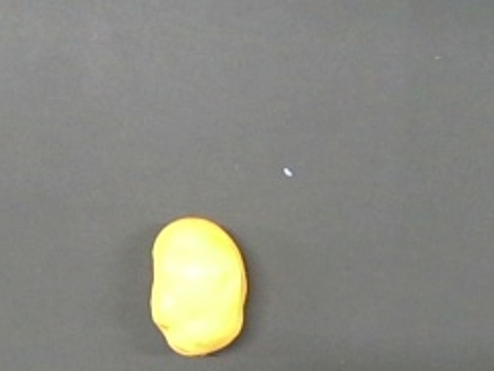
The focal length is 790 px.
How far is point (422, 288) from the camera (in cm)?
56.1
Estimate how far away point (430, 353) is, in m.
0.567
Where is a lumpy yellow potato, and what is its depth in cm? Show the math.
Position in the image: (197, 288)
Opposite edges: (199, 217), (199, 355)
Span in the image = 355 - 217 = 138 px
True span ≈ 9.3 cm
Distance = focal length · true span / span in the image = 790 · 9.3 / 138 = 53.2 cm
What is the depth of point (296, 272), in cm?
56.4
